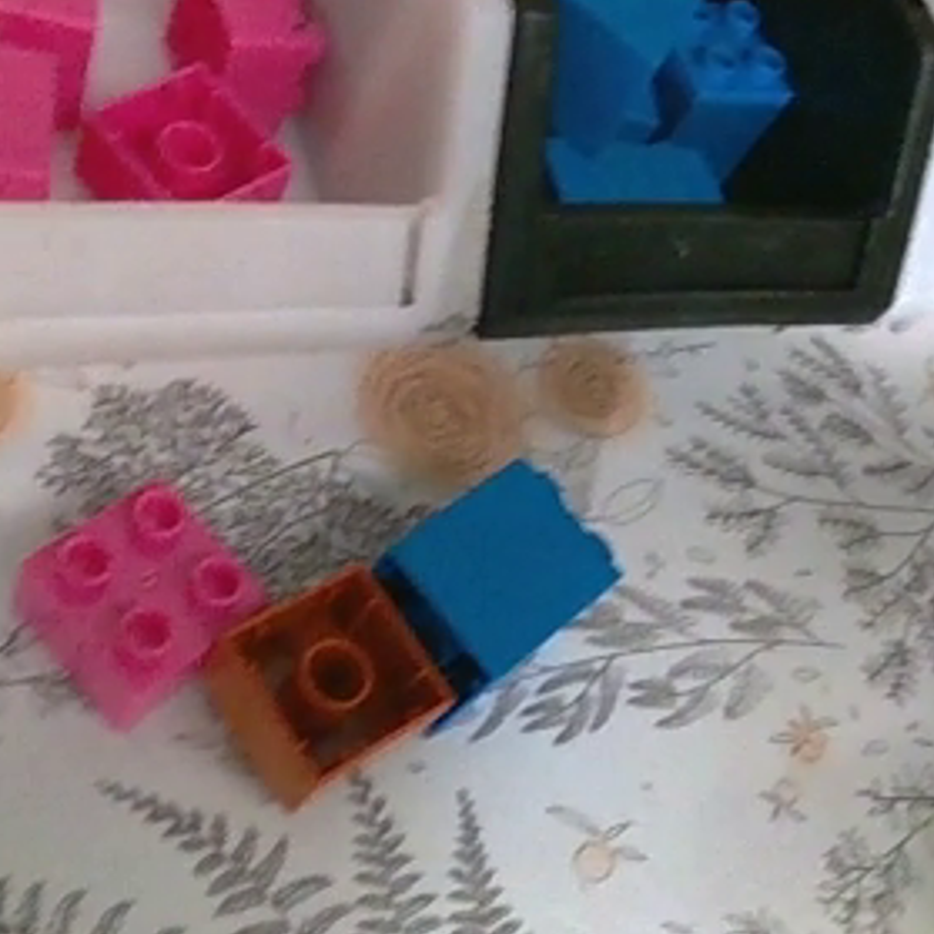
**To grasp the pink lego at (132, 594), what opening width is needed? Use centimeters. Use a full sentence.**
Side to side, the width of the pink lego at (132, 594) is about 3.5 cm.

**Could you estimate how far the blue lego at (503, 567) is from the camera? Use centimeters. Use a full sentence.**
Looking through the camera, the blue lego at (503, 567) is about 24.7 cm away.

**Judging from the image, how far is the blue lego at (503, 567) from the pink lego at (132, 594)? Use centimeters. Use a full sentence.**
Measured in 3D, the distance from the blue lego at (503, 567) to the pink lego at (132, 594) is 6.8 cm.

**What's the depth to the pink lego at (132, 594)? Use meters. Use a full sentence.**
Looking through the camera, the pink lego at (132, 594) is about 0.227 m away.

